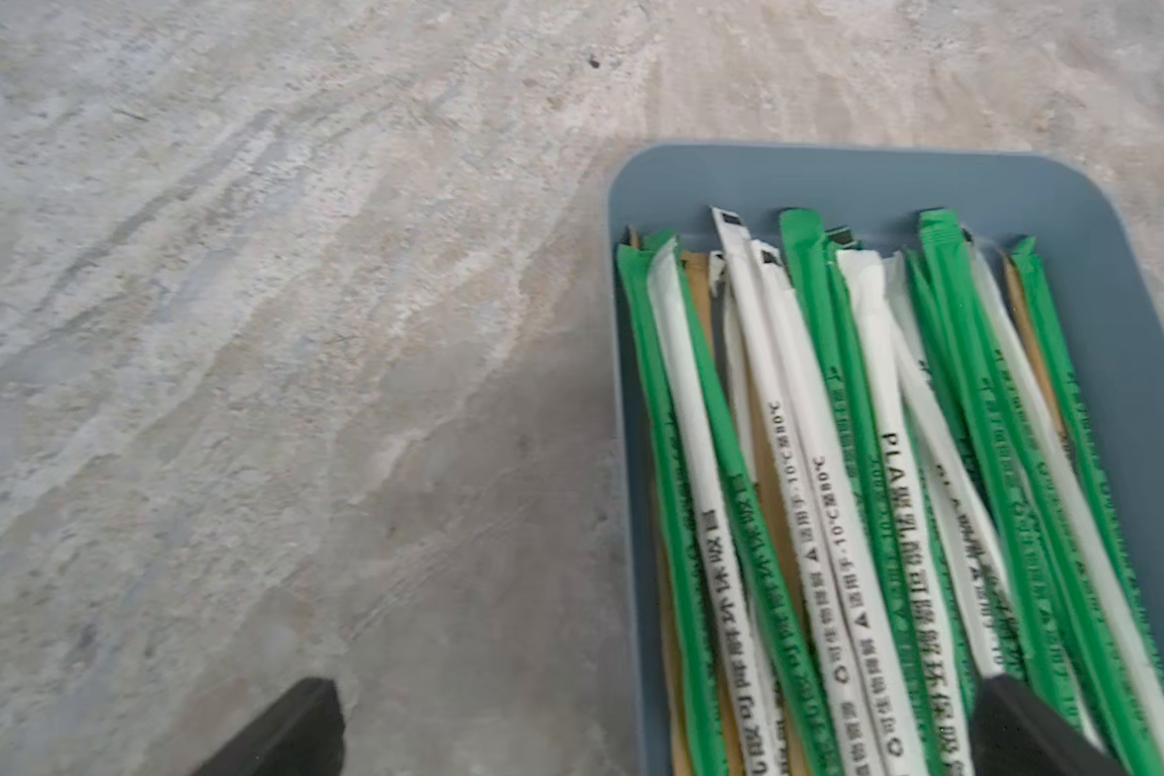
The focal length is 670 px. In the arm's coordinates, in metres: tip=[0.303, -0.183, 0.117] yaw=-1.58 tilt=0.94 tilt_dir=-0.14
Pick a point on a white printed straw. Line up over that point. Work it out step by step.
White printed straw: at (750, 675)
Where the gripper would land: (597, 689)
Error right in the image ≈ 0.039 m
Error up in the image ≈ 0.003 m
Image right, in the arm's axes = (cos(yaw), sin(yaw)) = (cos(-1.58), sin(-1.58)) = (-0.009, -1.000)
Image up, in the arm's axes = (-sin(yaw), cos(yaw)) = (1.000, -0.009)
Move = error right × image right + error up × image up = 0.039 × (-0.009, -1.000) + 0.003 × (1.000, -0.009) = (0.003, -0.039) m
Goal = tip + move = (0.303, -0.183) + (0.003, -0.039) = (0.306, -0.222) m
Length of the move = √(0.003² + (-0.039)²) = 0.039 m
Already lined up (within 0.02 m)? 0.039 ≥ 0.02, so no
